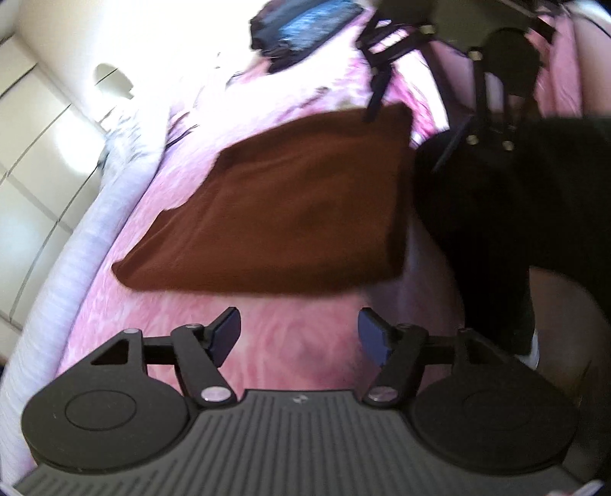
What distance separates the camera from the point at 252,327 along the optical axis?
0.660 feet

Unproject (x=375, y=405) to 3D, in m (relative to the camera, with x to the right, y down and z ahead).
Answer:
(0.018, 0.038, 0.057)

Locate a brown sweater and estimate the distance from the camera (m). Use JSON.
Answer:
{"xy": [290, 213], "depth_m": 0.235}

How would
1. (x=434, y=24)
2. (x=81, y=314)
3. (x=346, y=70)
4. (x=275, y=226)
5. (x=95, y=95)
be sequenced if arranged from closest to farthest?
(x=434, y=24) < (x=275, y=226) < (x=346, y=70) < (x=81, y=314) < (x=95, y=95)

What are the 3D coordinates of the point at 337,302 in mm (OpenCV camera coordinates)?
(24, 38, 176)

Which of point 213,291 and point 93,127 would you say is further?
point 93,127

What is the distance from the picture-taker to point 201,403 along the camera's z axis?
5.6cm

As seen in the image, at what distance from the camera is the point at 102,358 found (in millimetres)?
67

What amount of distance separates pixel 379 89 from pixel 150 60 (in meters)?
1.743

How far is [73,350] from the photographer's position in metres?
0.474

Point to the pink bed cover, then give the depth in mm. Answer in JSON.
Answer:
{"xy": [298, 350], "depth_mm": 169}

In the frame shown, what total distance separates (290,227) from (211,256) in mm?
93

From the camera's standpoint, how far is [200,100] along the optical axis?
96.0 centimetres

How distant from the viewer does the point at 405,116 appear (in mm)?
232

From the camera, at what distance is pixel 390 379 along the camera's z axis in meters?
0.065

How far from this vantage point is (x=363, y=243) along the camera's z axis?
174 mm

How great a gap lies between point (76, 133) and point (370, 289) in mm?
2263

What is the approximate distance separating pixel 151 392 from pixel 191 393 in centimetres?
1.1

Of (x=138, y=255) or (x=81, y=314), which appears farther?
(x=81, y=314)
